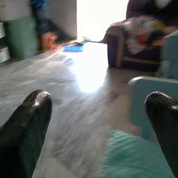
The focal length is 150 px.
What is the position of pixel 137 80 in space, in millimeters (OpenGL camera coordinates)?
(162, 27, -512)

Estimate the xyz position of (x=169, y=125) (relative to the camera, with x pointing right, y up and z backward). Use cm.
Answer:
(4.2, -1.9, -7.7)

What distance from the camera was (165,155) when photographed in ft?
0.275

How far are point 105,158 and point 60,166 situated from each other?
523 mm

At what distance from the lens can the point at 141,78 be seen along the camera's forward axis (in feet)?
1.672

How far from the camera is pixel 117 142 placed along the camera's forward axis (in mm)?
519

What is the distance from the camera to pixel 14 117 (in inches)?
2.76

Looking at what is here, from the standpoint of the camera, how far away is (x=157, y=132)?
3.58 inches

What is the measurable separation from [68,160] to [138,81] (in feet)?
2.279

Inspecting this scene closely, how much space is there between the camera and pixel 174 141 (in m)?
0.075

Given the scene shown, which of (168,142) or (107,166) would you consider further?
(107,166)

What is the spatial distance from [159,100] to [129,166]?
0.426 meters

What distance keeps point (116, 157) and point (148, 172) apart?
99 millimetres

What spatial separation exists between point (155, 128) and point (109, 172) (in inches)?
16.44

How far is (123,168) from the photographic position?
444 mm

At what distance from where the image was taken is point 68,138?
106.6 centimetres

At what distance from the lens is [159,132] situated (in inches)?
3.48

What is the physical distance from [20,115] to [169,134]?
7.5 centimetres

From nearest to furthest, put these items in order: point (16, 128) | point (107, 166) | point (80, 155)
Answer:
point (16, 128)
point (107, 166)
point (80, 155)

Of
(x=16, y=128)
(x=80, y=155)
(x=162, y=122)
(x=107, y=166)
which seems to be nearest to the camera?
(x=16, y=128)

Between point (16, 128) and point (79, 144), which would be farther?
point (79, 144)

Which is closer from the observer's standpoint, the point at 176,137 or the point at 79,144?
the point at 176,137

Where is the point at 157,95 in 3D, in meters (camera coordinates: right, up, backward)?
(0.042, -0.004, -0.093)
